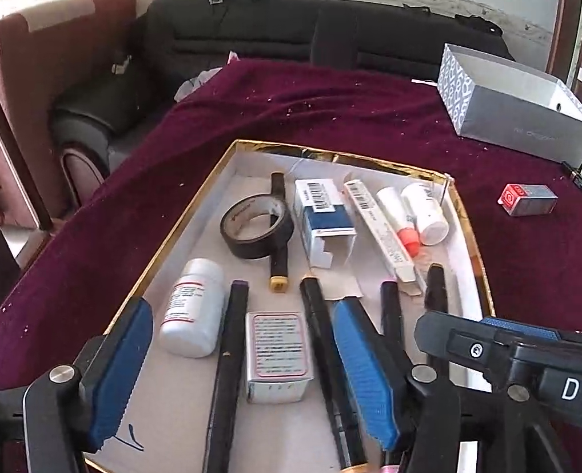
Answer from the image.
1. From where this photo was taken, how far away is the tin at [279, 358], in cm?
18.1 centimeters
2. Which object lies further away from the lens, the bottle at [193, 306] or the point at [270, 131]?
the point at [270, 131]
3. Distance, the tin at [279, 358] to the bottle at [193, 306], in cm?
5.9 centimeters
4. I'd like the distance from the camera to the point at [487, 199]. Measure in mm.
381 millimeters
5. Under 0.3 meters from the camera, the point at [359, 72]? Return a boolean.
false
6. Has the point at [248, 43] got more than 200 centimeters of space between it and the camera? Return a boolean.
false
